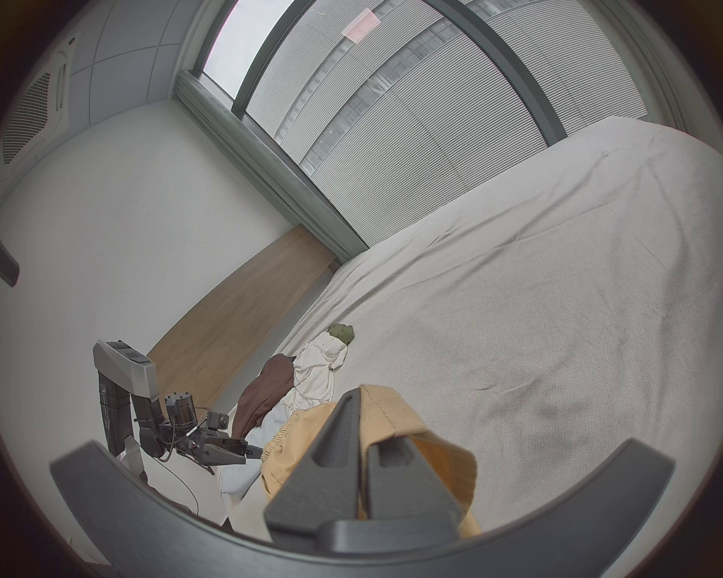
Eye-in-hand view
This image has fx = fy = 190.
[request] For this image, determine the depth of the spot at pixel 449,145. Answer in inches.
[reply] 33.7 in
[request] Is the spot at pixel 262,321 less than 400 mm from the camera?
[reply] no
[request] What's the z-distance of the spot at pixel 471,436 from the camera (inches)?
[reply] 6.6 in
